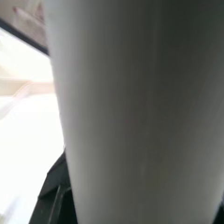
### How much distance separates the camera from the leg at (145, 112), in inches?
Maybe 2.0 in.

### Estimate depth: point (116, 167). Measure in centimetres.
It's about 5.6 cm away.

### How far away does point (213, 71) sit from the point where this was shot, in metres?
0.048 m, roughly.

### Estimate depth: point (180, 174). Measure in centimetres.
The depth is 5.6 cm.

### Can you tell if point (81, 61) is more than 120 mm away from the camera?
no

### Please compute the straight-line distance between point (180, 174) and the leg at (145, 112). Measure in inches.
Roughly 0.9 in.

